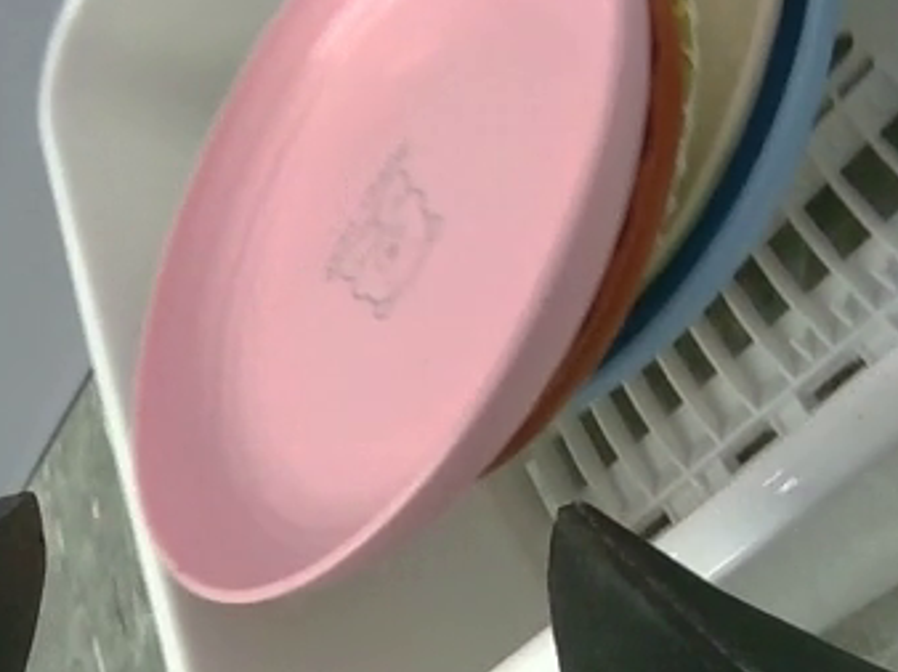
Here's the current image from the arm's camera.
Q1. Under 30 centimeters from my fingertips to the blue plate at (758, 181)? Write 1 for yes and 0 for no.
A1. 1

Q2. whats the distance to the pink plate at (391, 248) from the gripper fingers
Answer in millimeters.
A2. 134 millimeters

